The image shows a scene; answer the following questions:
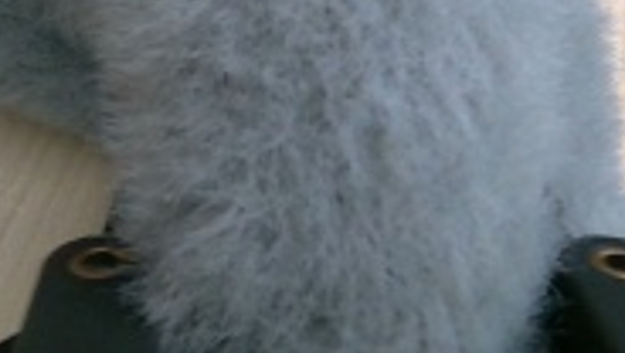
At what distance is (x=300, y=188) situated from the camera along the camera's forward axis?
0.064m

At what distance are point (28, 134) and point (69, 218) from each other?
0.060ft

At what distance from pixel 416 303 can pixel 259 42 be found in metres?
0.026

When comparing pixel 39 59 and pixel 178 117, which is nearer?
pixel 178 117

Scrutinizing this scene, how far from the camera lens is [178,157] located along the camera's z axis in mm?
66

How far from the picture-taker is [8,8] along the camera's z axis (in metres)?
0.092

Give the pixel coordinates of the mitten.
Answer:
(314, 32)

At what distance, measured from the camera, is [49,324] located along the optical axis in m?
0.067

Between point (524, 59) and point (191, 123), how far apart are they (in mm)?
32

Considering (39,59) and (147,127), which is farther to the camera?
(39,59)

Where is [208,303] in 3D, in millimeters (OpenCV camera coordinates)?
(-9, 11, 65)

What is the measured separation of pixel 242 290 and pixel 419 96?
0.023m

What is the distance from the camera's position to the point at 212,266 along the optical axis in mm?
65

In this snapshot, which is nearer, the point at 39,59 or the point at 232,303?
the point at 232,303

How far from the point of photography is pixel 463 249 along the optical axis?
68 mm

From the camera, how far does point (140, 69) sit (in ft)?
0.214

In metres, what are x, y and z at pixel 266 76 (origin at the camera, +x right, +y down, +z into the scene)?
(-0.004, -0.009, 0.064)

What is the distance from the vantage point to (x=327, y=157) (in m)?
0.064
